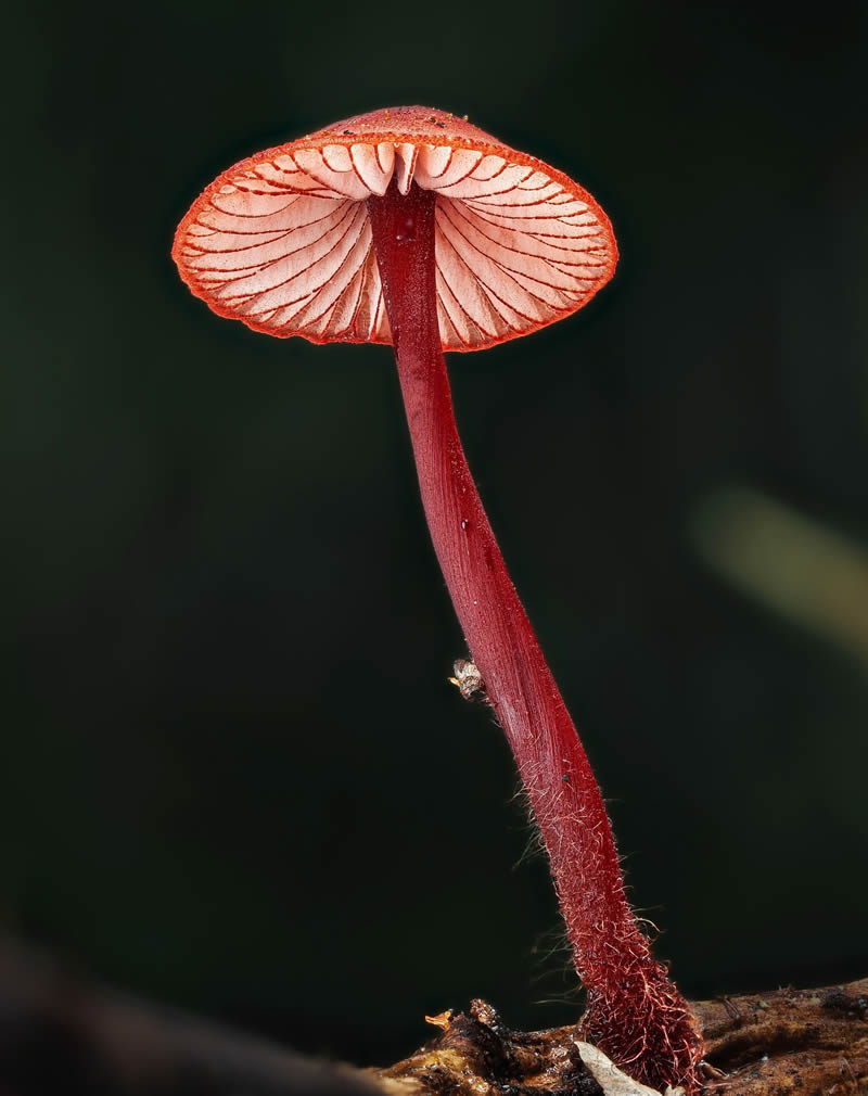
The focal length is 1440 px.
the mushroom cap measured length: 1.3 cm
